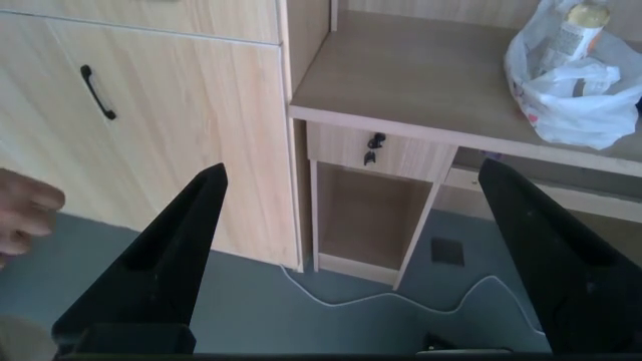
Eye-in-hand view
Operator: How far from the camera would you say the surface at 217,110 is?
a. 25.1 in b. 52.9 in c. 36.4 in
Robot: a
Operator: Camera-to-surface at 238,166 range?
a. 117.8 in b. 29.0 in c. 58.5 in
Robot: b
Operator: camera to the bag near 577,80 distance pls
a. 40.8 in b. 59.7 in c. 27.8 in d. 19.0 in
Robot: d
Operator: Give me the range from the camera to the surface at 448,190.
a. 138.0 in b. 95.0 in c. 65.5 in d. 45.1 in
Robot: d
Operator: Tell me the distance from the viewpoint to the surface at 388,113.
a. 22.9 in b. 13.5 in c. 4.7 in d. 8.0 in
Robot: a
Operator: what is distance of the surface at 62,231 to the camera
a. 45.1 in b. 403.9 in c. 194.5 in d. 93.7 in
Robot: a
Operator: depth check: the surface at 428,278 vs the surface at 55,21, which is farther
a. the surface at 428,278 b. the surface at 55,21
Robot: a
